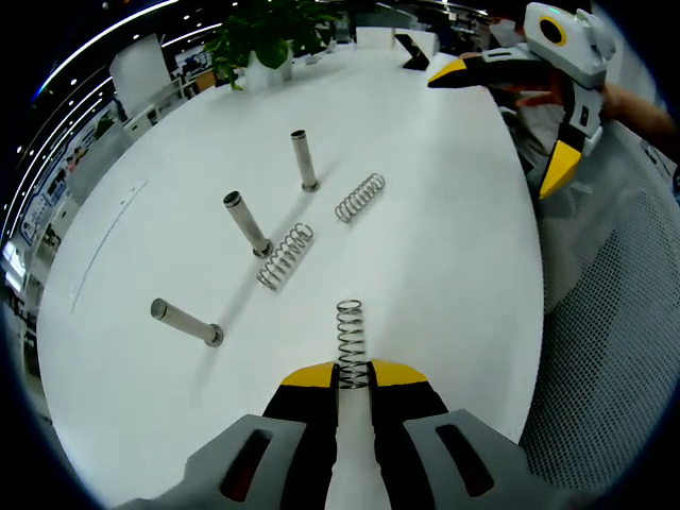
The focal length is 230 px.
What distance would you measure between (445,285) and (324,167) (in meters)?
0.164

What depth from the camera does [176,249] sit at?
17.9 centimetres

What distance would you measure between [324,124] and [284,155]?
0.087 metres

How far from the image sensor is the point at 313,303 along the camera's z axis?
5.75 inches

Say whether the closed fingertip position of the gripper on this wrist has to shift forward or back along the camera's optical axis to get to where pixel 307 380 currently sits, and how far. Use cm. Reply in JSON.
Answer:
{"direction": "back", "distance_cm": 3.1}

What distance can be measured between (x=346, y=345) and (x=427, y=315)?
0.181 feet

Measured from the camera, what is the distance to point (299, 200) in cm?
19.7

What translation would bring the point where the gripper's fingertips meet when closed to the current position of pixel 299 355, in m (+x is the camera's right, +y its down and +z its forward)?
(-0.035, 0.002, 0.013)

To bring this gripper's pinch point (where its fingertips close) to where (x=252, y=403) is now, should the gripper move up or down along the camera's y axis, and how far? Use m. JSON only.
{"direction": "down", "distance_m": 0.034}

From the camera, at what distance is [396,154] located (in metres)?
0.227

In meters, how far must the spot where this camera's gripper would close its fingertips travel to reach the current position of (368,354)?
0.014

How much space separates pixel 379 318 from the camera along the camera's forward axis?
0.138 m

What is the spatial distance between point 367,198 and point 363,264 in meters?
0.061

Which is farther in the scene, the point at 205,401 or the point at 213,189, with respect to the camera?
the point at 213,189

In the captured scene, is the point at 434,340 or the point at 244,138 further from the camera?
the point at 244,138

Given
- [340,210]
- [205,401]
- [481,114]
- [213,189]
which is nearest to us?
[205,401]

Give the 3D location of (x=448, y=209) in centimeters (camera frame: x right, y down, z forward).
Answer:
(8.8, -4.2, 18.2)

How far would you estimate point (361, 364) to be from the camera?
0.122 m

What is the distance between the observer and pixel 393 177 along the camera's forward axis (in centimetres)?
20.6

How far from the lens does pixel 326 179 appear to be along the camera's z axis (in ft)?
0.690

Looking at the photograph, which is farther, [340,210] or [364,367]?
[340,210]

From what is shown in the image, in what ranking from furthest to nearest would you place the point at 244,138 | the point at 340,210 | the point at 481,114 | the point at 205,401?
the point at 481,114
the point at 244,138
the point at 340,210
the point at 205,401

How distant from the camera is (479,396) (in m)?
0.104

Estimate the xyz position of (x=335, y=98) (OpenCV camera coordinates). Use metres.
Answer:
(-0.025, -0.294, 0.339)

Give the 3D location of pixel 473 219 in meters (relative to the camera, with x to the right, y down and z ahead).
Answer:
(0.109, -0.034, 0.175)

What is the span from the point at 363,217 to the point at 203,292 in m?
0.146

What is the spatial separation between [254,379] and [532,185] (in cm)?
34.6
